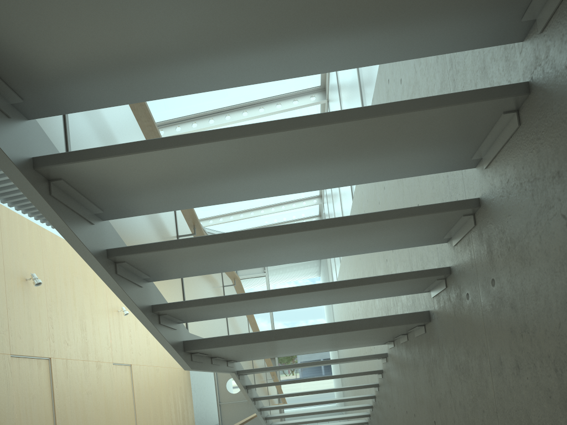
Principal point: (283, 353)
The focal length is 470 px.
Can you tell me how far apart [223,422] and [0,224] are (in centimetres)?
951

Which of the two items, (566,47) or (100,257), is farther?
(100,257)

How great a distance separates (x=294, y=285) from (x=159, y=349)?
486 cm

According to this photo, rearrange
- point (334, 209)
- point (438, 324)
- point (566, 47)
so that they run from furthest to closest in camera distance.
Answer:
point (334, 209)
point (438, 324)
point (566, 47)

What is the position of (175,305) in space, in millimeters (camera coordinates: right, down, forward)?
(-551, -246, 2406)

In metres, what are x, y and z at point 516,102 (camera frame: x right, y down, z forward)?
(0.70, -0.75, 1.40)

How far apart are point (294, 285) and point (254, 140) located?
1348 cm

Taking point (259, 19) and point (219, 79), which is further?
point (219, 79)

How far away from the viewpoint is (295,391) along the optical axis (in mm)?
14641

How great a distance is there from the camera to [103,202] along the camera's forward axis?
1767 mm

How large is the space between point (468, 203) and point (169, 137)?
115cm

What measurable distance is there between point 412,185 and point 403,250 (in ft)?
1.83

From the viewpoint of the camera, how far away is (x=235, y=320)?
520 cm

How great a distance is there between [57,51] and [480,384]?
1926 millimetres

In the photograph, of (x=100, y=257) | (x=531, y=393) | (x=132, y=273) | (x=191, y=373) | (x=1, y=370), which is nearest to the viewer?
(x=531, y=393)

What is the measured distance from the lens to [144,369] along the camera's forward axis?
1101cm

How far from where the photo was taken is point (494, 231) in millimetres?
1736

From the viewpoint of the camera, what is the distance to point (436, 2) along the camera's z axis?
1188 mm

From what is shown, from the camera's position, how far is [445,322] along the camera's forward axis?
251 centimetres

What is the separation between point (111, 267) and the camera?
1973mm

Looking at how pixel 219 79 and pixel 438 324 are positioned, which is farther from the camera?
pixel 438 324

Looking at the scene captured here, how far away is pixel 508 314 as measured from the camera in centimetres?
170

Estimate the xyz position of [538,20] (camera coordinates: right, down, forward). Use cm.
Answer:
(69, -90, 127)
